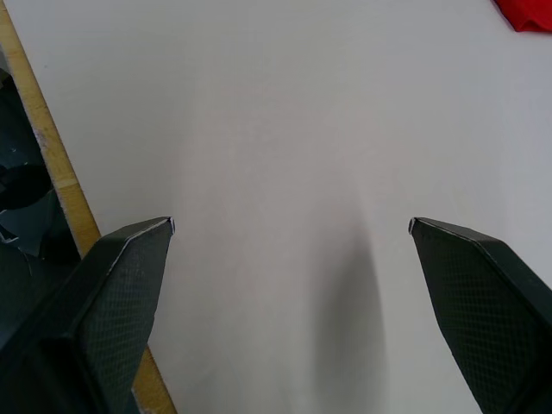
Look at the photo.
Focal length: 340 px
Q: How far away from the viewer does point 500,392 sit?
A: Depth: 6.2 cm.
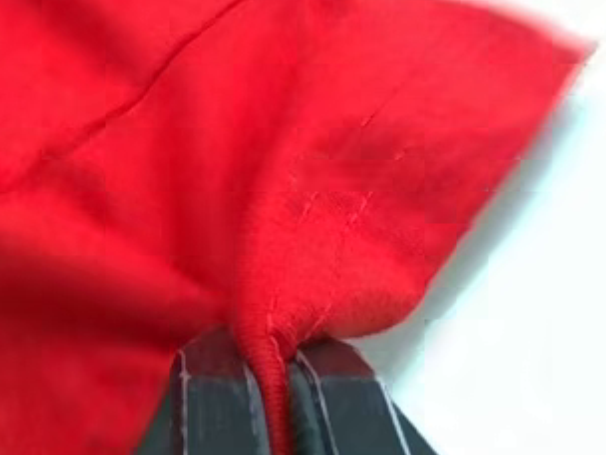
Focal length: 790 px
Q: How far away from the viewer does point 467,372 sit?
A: Depth: 11.0 cm.
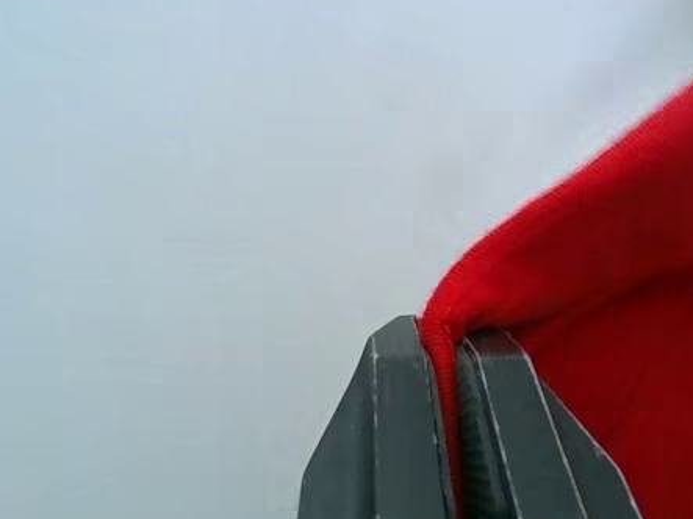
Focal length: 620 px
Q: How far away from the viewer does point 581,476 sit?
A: Depth: 6.4 cm.
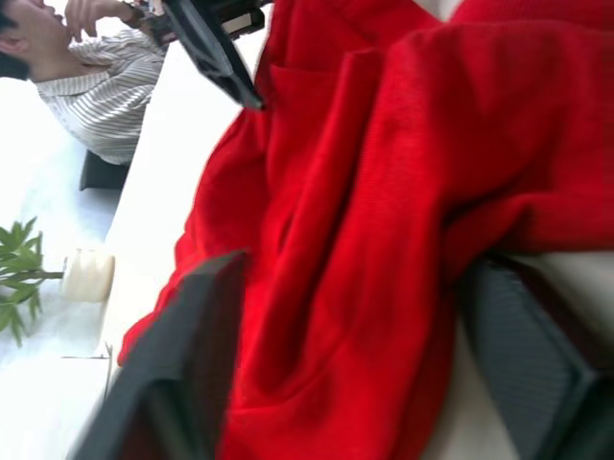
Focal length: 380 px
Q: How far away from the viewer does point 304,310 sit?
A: Depth: 10.6 cm.
